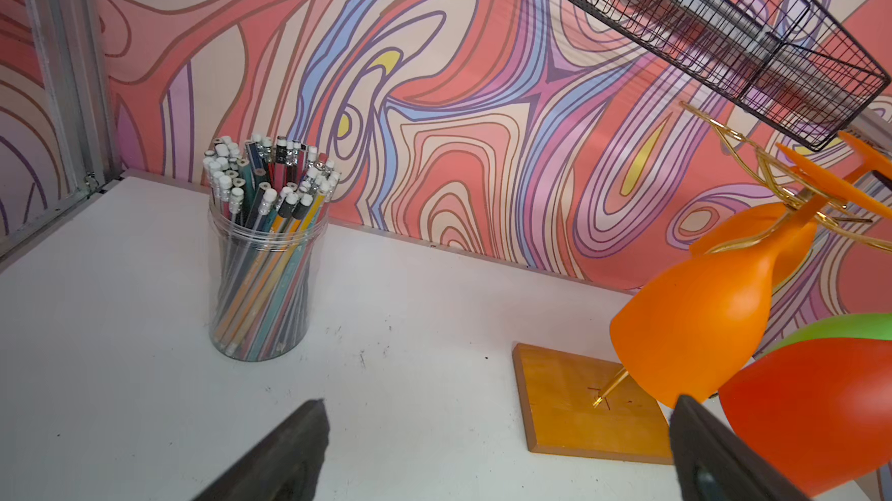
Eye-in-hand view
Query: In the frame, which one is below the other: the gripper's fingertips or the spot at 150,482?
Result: The spot at 150,482.
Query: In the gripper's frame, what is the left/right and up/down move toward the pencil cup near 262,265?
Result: 7.0 in left, 2.3 in down.
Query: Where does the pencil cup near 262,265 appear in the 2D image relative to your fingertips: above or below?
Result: Above.
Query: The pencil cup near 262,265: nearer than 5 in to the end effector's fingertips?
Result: No.
